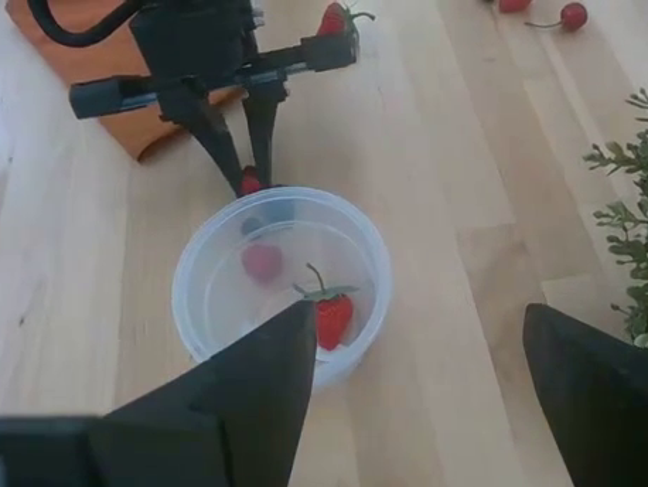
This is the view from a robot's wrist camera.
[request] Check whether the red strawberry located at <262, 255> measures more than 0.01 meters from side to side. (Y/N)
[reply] Y
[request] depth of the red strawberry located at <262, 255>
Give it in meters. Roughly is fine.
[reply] 0.27 meters
